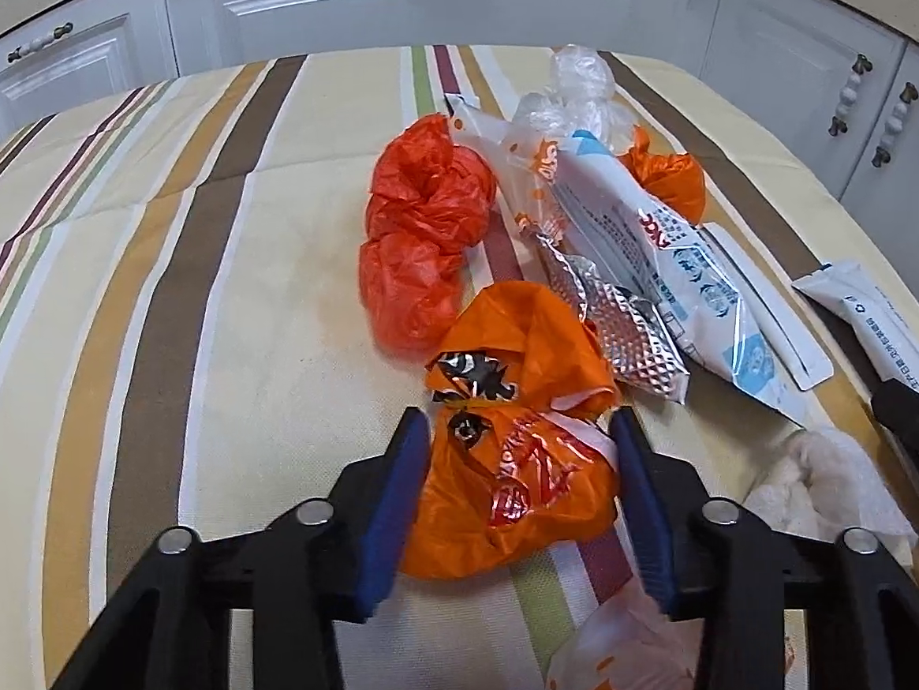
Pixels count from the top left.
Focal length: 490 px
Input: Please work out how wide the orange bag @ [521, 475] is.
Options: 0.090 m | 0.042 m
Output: 0.042 m
